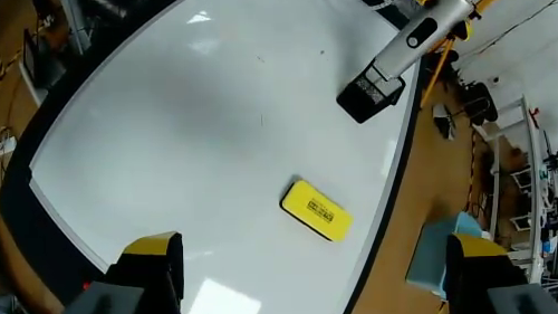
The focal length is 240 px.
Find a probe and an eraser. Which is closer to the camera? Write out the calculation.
Probe: at (425, 29), depth ≈ 26.6 cm
Eraser: at (316, 210), depth ≈ 33.8 cm
Depths: 26.6 < 33.8
Closer to the camera: probe
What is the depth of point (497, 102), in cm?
241.2
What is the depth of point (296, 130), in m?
0.397
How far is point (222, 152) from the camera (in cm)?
33.2
